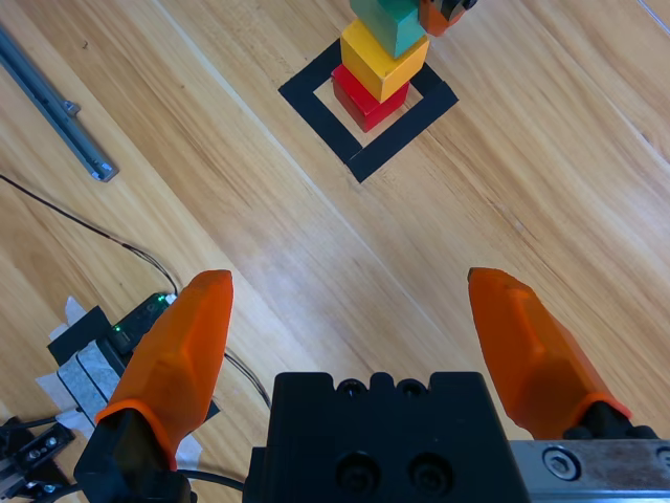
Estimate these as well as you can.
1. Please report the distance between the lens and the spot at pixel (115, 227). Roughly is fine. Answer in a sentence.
It's 34 cm away.
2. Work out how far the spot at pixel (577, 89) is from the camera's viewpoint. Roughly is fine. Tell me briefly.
Around 32 cm.
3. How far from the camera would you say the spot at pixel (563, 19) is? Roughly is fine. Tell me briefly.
Close to 32 cm.
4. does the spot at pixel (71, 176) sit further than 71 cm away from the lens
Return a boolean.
False
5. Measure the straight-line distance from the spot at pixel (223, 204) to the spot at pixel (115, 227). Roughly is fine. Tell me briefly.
Estimated: 9 cm.
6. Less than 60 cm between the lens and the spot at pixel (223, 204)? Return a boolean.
True
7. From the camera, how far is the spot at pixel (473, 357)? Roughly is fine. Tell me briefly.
32 cm, roughly.
